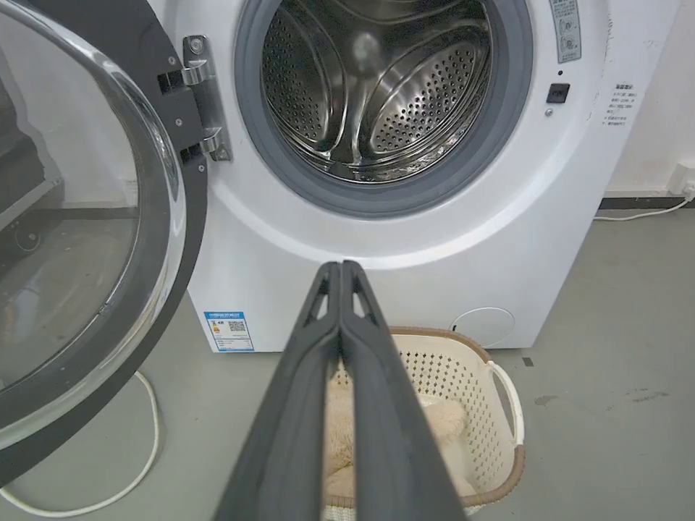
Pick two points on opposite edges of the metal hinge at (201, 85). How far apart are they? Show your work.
True size ≈ 13.9 cm
Edges: (191, 36), (217, 160)
Apparent size = √((217 - 191)² + (160 - 36)²) = 127 px
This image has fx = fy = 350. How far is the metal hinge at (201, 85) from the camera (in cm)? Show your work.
Distance = focal length · true size / apparent size = 350 · 13.9 / 127 = 38.3 cm
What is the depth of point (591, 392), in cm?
62.4
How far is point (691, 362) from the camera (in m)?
0.662
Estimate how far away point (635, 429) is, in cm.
56.7
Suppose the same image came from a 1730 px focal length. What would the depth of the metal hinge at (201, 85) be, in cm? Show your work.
Distance = focal length · true size / apparent size = 1730 · 13.9 / 127 = 189.3 cm
